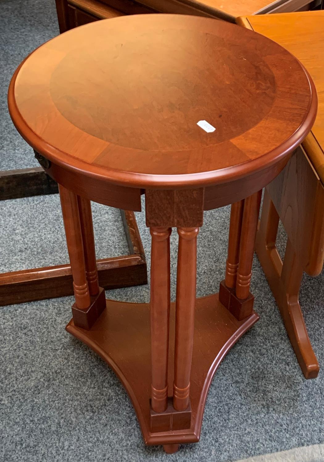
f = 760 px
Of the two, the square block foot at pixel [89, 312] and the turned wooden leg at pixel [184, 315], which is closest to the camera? turned wooden leg
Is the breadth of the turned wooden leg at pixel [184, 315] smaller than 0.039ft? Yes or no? no
